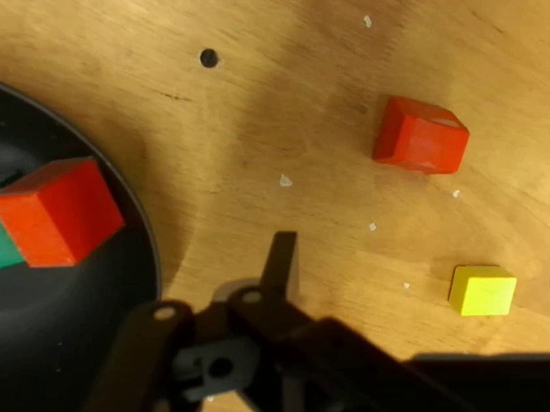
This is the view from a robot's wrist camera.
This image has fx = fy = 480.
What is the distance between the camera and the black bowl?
24.5 cm
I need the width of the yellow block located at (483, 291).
4.3 cm
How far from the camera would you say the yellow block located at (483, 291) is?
31.1 cm
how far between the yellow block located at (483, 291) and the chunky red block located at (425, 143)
11.6 cm
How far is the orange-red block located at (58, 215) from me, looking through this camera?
20.5 cm
